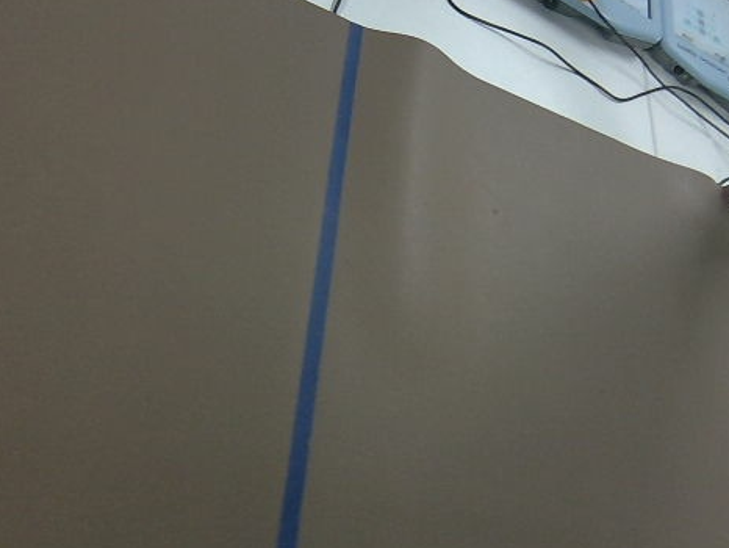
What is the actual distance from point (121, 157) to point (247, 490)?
0.607ft

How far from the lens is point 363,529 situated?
35.4 cm

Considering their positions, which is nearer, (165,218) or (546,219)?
(165,218)

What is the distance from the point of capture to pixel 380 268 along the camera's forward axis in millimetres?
418

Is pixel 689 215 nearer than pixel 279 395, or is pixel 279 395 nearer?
pixel 279 395

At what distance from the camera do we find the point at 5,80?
1.261 feet

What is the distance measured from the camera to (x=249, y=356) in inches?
14.55

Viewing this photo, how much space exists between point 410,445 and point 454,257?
11.9cm

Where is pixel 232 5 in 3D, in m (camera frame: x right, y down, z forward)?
(-0.084, -0.171, 0.460)

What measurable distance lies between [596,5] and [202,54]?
0.468 meters

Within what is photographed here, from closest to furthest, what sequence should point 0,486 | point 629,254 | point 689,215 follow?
1. point 0,486
2. point 629,254
3. point 689,215

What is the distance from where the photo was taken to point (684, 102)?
0.771 meters

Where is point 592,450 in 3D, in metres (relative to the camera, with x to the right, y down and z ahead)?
(0.131, 0.101, 0.417)

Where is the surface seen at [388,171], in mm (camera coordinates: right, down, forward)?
(15, -64, 450)

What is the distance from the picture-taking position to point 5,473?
312 mm

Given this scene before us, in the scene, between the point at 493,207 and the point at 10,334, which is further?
the point at 493,207

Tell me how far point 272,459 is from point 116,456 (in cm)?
7.0

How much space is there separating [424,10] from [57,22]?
37.2 centimetres

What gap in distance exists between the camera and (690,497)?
428 millimetres

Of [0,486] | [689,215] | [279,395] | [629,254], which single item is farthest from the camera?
[689,215]

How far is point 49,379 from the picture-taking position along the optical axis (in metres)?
0.333

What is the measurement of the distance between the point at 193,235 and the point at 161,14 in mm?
149

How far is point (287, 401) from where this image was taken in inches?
14.43
